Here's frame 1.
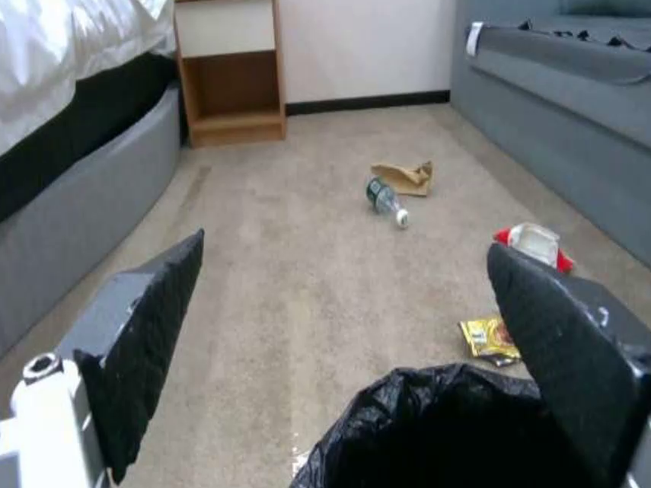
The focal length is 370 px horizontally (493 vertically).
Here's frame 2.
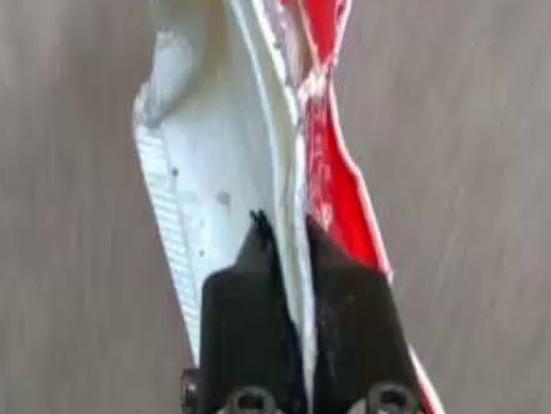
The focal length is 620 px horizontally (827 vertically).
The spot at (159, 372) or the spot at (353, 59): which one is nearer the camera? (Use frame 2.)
The spot at (159, 372) is closer to the camera.
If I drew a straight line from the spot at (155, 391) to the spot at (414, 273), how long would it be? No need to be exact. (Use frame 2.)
About 10 cm apart.
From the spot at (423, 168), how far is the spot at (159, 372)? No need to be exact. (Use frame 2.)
It comes to 12 cm.
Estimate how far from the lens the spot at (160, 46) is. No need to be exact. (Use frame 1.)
139 cm, roughly.
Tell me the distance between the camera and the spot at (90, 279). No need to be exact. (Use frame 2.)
It's roughly 20 cm from the lens.
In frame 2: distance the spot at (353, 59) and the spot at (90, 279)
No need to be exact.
About 12 cm apart.
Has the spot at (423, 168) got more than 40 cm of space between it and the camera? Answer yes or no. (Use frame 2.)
No.
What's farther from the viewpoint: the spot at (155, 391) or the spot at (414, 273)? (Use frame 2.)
It would be the spot at (414, 273).
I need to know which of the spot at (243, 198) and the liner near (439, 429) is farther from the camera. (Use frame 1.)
I'd go with the spot at (243, 198).
